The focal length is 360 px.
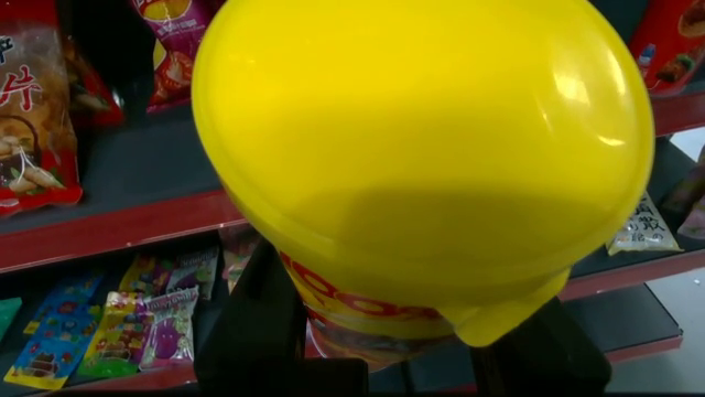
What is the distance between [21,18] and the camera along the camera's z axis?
0.398 m

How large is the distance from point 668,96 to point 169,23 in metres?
0.530

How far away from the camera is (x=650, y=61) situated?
0.384 meters

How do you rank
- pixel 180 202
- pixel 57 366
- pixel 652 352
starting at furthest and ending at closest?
1. pixel 652 352
2. pixel 57 366
3. pixel 180 202

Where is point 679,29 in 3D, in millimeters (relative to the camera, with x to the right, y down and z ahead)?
(320, -172, 356)

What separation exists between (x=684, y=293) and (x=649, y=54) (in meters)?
1.100

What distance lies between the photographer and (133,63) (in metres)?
0.533

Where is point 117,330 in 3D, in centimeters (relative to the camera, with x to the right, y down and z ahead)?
(-46.4, 24.8, 69.8)

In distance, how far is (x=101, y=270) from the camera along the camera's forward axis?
78.6 cm

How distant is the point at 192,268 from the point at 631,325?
1.146 metres

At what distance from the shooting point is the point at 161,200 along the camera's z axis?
0.345 metres

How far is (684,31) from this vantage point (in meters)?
0.356

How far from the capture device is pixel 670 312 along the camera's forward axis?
1.080 m

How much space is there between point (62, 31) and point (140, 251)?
514 millimetres

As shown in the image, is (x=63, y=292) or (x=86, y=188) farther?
(x=63, y=292)

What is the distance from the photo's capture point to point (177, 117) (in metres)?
0.454

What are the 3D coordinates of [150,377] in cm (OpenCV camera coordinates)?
(-37.1, 31.7, 65.0)

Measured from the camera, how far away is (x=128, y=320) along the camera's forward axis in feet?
2.318

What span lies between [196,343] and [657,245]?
0.896m

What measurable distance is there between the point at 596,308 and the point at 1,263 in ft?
4.110

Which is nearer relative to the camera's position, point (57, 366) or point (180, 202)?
point (180, 202)

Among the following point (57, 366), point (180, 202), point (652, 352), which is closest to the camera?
point (180, 202)

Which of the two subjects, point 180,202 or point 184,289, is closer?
point 180,202
